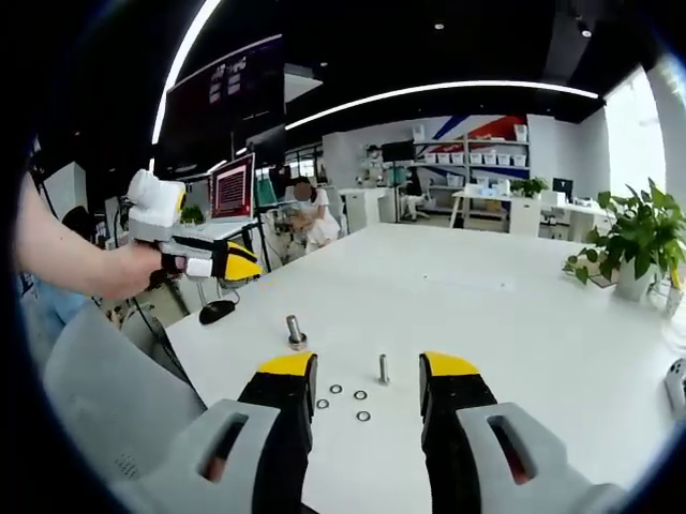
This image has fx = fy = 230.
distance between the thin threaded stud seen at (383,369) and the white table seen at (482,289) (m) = 0.38
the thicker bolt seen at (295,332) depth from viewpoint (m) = 0.39
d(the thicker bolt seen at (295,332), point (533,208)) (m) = 3.17
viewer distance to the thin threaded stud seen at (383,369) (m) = 0.30
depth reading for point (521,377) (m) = 0.26
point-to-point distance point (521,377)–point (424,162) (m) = 6.32
